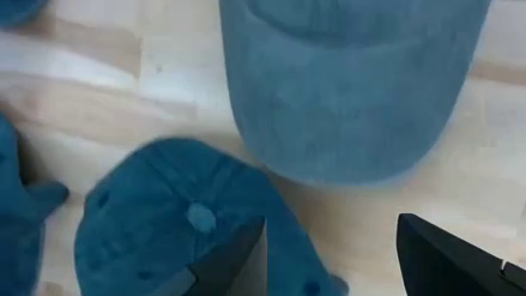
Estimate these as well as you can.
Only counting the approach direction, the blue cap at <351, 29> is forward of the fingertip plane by 109 millimeters.
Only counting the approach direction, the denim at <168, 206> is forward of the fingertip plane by 108 millimeters.
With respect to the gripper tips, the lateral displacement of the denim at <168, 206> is 92 millimeters to the left.
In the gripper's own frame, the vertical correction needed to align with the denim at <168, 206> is 43 millimeters down.
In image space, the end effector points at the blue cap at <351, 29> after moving up.
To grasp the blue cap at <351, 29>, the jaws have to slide right.
